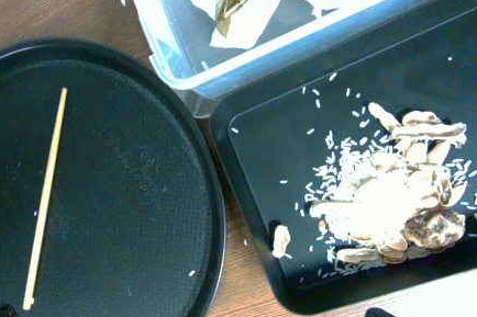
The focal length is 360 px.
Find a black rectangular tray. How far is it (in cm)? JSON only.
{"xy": [434, 63], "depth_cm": 28.3}
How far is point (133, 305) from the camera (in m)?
0.36
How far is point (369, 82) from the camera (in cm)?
29.5
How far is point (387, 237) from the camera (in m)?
0.29
